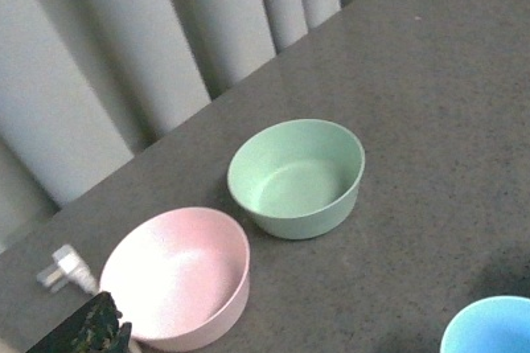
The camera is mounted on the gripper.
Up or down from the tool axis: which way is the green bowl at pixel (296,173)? down
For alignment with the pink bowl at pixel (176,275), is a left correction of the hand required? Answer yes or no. Yes.
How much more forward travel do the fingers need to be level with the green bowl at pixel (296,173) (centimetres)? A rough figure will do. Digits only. 36
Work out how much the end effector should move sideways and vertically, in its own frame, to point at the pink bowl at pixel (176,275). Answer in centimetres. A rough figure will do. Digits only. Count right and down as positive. (-10, 22)
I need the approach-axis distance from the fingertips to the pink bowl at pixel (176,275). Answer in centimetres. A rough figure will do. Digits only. 27
